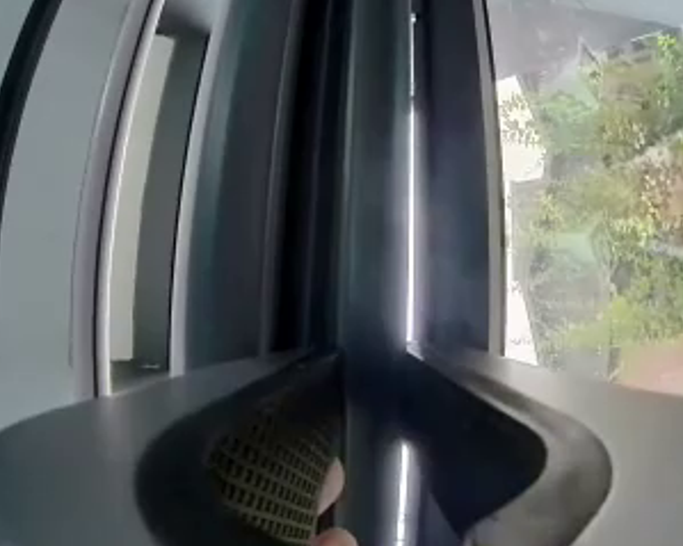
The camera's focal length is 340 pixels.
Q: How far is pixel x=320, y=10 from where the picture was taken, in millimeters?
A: 106 mm, roughly.
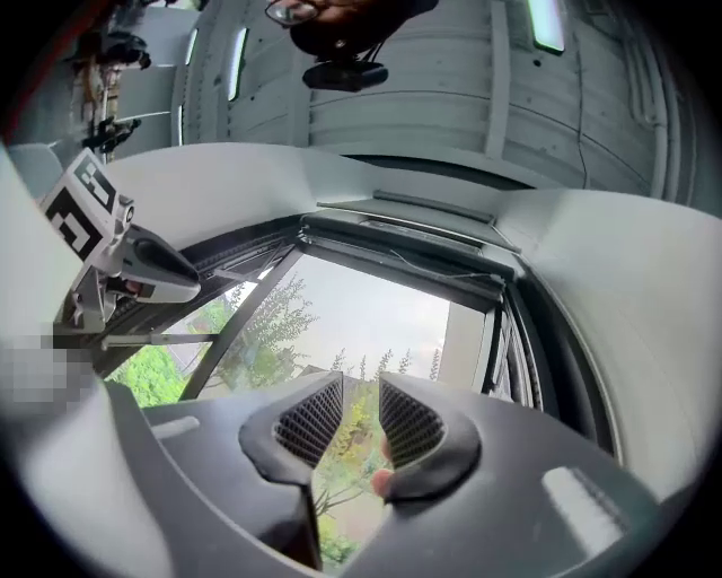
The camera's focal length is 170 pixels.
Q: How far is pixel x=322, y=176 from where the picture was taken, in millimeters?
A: 601 mm, roughly.
